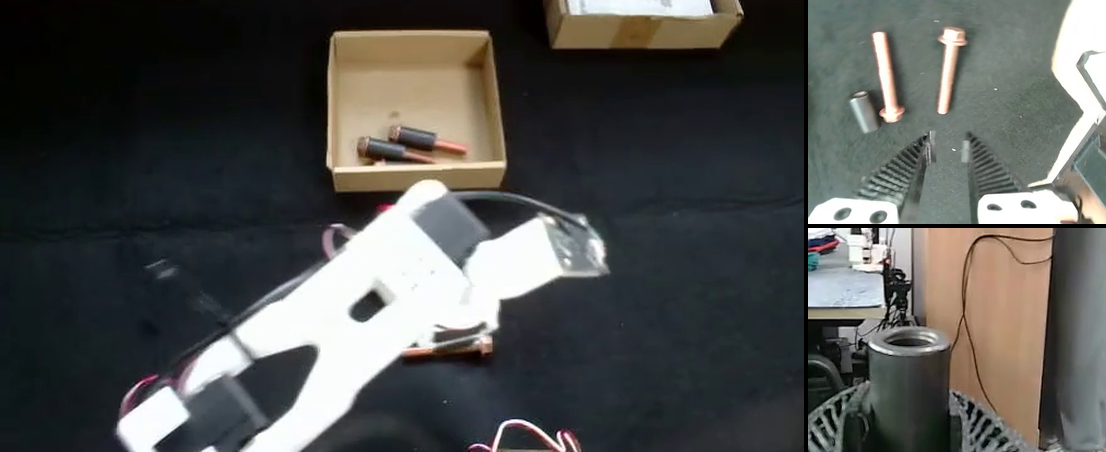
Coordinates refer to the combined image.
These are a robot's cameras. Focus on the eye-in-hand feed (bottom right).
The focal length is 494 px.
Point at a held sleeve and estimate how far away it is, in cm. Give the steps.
Location: (908, 379)
Edge pixels: (859, 409), (949, 410)
Size in pixels = sqrt((949 - 859)**2 + (410 - 409)**2) = 90 px
Actual size ~ 2.2 cm
Distance = focal length * actual size / size in pixels = 494 * 2.2 / 90 = 12.1 cm
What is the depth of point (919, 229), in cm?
122.4
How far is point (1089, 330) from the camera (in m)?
1.344
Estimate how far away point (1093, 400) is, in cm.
141.8
